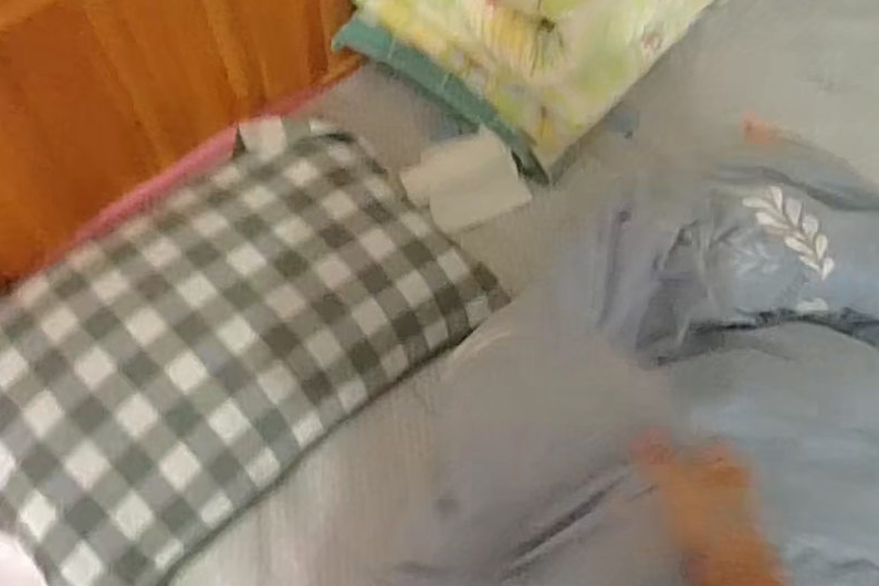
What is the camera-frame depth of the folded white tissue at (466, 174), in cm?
111.0
